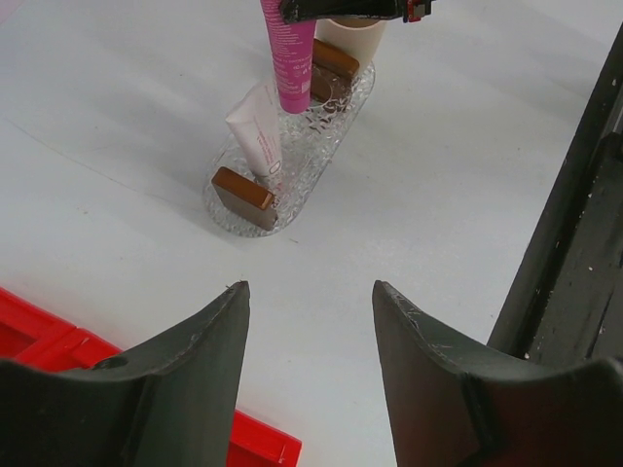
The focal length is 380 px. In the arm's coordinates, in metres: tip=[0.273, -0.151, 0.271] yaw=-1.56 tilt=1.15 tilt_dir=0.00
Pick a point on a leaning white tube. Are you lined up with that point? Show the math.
Leaning white tube: at (257, 131)
Spot straight below the gripper: (306, 318)
Error right in the picture ≈ -0.040 m
Error up in the picture ≈ 0.139 m
Picture right, in the arm's axes = (cos(yaw), sin(yaw)) = (cos(-1.56), sin(-1.56)) = (0.011, -1.000)
Picture up, in the arm's axes = (-sin(yaw), cos(yaw)) = (1.000, 0.011)
Move = error right * picture right + error up * picture up = -0.040 * (0.011, -1.000) + 0.139 * (1.000, 0.011) = (0.139, 0.042) m
Goal = tip + move = (0.273, -0.151) + (0.139, 0.042) = (0.412, -0.109) m
Distance to move = sqrt(0.139^2 + 0.042^2) = 0.145 m
Lined up (within 0.02 m)? 0.145 >= 0.02, so no
